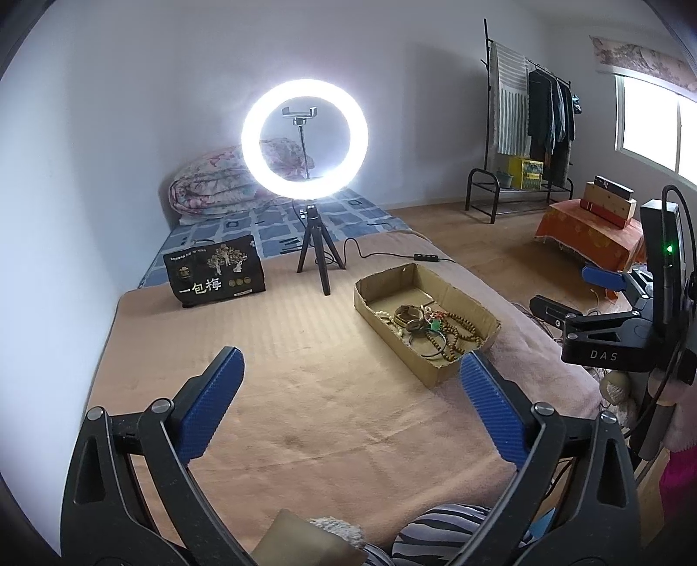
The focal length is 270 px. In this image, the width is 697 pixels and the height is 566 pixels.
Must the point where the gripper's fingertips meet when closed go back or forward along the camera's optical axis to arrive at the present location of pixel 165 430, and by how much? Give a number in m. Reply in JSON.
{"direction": "back", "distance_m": 0.079}

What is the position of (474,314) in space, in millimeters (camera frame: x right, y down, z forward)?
(239, 76, 474)

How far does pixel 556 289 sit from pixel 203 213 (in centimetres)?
183.7

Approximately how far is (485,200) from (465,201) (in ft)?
0.69

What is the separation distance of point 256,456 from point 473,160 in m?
2.59

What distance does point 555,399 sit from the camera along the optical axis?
32.2 centimetres

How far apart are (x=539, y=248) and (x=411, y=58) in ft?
5.47

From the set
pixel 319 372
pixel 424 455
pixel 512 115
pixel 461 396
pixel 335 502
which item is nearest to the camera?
pixel 335 502

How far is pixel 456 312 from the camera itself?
51.5 cm

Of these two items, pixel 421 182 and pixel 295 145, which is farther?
pixel 421 182

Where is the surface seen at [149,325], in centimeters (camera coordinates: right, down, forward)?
(-49.3, 12.5, 51.9)

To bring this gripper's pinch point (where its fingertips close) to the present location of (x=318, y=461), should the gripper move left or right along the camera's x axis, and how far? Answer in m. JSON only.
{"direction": "left", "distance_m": 0.041}

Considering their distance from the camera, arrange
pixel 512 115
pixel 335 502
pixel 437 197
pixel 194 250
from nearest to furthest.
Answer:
1. pixel 335 502
2. pixel 194 250
3. pixel 512 115
4. pixel 437 197

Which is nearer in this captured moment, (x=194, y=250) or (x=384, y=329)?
(x=384, y=329)

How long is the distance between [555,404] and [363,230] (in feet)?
2.64

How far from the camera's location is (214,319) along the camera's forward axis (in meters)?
0.55

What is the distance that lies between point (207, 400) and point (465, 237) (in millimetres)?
1794

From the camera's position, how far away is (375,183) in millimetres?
1974

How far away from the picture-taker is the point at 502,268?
4.241 ft

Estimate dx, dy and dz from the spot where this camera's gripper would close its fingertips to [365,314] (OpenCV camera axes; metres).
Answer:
(0.031, 0.041, 0.380)

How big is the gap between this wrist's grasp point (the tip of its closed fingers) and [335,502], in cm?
27.3

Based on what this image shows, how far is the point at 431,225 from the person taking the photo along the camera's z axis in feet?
5.96

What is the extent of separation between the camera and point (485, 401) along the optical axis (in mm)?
86

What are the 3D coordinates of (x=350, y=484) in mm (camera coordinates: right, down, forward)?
(1, 268, 266)

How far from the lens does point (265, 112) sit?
0.44 meters

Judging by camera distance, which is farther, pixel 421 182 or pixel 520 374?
pixel 421 182

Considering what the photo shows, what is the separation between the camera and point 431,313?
527 mm
